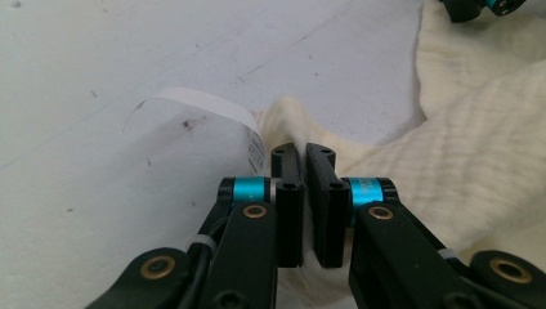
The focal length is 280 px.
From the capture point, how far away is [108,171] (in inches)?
5.30

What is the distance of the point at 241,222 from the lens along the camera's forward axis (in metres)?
0.067

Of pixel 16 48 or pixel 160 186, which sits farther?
pixel 16 48

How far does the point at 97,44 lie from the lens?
17.3cm

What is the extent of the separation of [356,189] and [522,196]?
100 millimetres

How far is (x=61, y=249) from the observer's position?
0.118 meters

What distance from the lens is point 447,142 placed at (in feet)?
0.482

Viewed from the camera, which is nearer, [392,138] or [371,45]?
[392,138]

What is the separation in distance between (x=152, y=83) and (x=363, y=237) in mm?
144

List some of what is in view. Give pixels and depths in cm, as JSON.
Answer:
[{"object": "white label", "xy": [213, 107], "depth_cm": 15.5}]

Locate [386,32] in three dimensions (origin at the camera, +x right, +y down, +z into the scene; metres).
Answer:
(0.077, -0.083, 0.189)

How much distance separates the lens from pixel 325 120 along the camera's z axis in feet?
0.504

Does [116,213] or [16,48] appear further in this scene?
[16,48]

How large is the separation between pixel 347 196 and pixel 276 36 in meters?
0.138

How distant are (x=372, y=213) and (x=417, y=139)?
0.089 metres

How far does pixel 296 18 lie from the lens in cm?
19.2

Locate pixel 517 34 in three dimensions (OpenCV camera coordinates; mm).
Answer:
(167, -83, 190)

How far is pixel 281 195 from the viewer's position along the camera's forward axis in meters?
0.079
